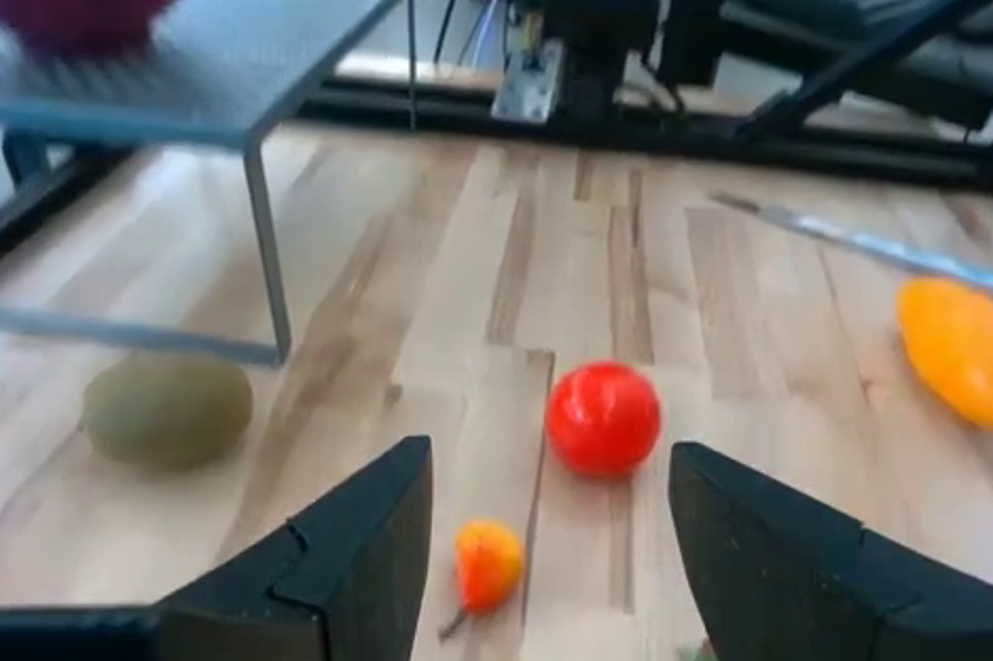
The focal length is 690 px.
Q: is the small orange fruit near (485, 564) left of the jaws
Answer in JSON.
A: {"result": true}
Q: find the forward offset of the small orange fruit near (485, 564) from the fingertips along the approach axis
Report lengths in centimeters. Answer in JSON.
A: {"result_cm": 12.4}
